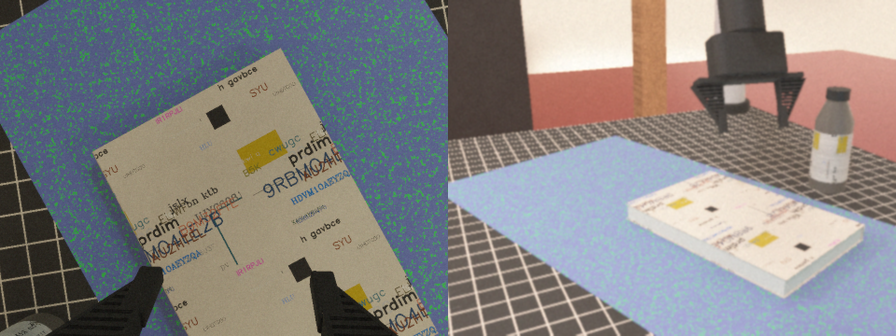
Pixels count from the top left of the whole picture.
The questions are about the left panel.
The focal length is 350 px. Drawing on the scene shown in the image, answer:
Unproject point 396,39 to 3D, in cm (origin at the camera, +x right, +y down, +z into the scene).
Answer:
(12.7, -9.4, 24.5)

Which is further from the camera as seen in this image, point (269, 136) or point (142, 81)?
point (142, 81)

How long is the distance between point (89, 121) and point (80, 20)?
7.8 centimetres

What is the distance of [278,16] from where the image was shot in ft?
0.841

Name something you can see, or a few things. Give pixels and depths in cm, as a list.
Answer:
- book [254, 211]: 23.6 cm

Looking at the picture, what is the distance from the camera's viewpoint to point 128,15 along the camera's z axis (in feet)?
0.887

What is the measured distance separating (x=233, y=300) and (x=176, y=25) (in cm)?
20.4

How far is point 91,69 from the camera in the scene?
27.3 cm

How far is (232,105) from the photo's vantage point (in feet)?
0.785

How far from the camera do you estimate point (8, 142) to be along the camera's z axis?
0.280 metres

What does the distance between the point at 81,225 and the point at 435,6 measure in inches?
12.14

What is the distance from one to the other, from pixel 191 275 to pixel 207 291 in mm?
16

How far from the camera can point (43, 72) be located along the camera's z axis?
277 mm

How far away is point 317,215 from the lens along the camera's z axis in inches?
9.08

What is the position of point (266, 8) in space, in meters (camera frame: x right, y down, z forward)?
(0.032, -0.119, 0.258)

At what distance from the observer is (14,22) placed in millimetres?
281

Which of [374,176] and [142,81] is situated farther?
[142,81]
